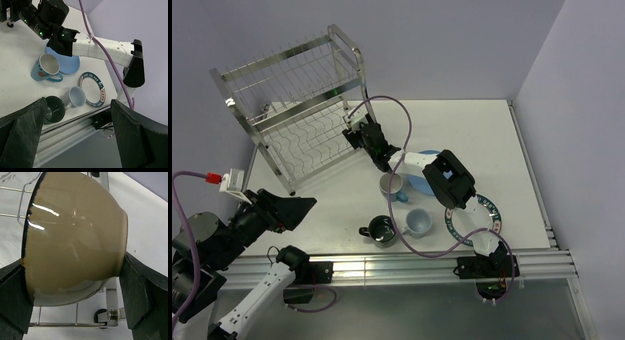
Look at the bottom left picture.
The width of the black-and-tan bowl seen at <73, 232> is 0.065 m.
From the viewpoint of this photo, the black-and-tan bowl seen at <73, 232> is 0.098 m away.
